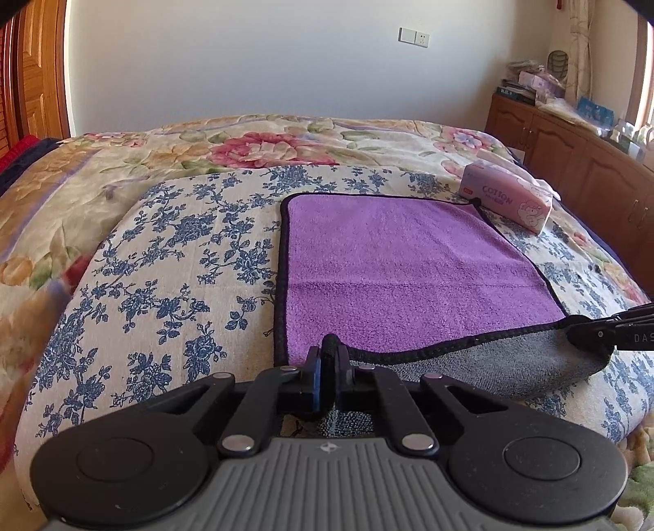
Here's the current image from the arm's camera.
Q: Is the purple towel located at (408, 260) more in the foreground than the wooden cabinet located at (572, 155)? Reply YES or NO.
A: YES
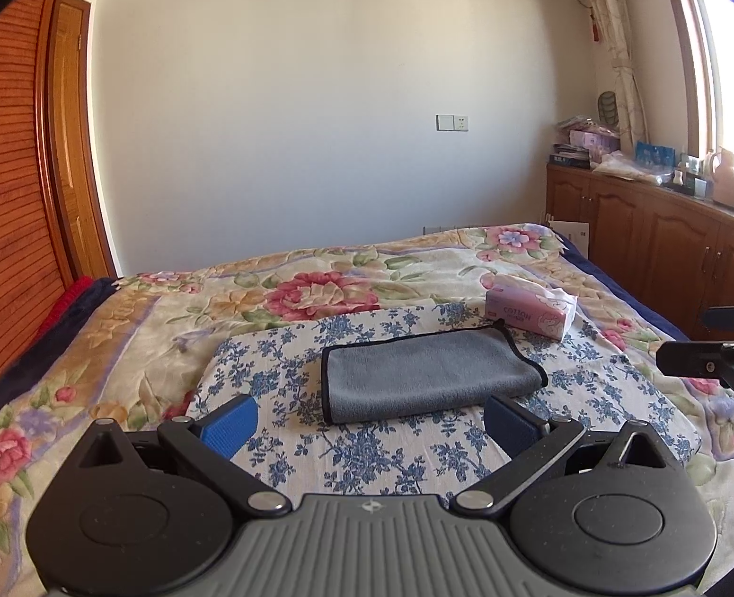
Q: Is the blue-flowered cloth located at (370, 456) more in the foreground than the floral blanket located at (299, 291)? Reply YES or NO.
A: YES
